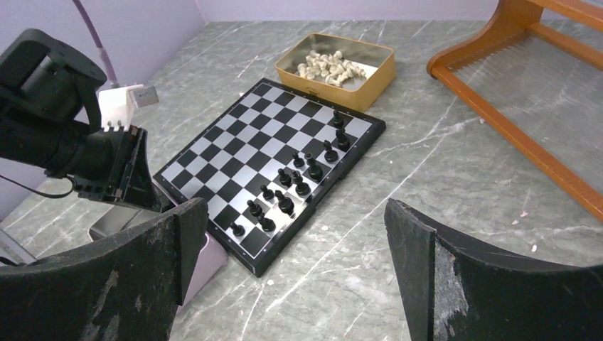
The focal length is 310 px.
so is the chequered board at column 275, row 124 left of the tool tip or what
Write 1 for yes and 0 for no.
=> 1
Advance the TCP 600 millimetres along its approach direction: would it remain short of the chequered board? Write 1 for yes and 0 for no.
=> 0
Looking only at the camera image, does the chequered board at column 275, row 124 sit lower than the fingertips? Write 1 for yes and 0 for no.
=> 0
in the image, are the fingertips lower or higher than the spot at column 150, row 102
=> lower
